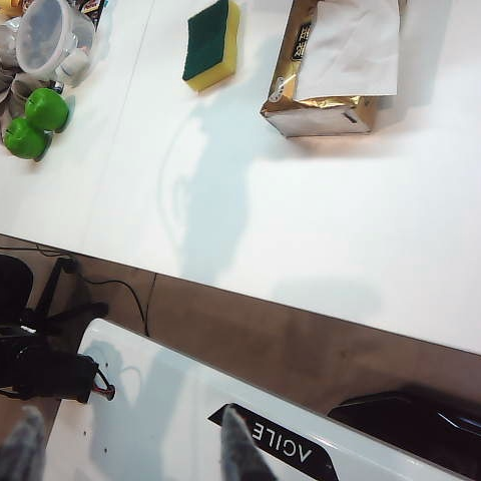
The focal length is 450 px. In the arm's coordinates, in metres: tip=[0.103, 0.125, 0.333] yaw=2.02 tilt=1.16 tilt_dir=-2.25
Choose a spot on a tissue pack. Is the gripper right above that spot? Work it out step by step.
Tissue pack: at (323, 115)
Spot straight below the gripper: right of the picture
Offset right in the picture ≈ -0.069 m
Offset up in the picture ≈ 0.280 m
Picture right, in the arm's axes = (cos(yaw), sin(yaw)) = (cos(2.02), sin(2.02)) = (-0.434, 0.901)
Picture up, in the arm's axes = (-sin(yaw), cos(yaw)) = (-0.901, -0.434)
Move = offset right × picture right + offset up × picture up = -0.069 × (-0.434, 0.901) + 0.280 × (-0.901, -0.434) = (-0.222, -0.184) m
Goal = tip + move = (0.103, 0.125) + (-0.222, -0.184) = (-0.119, -0.059) m
Length of the move = √((-0.222)² + (-0.184)²) = 0.288 m
Lined up (within 0.02 m)? 0.288 ≥ 0.02, so no
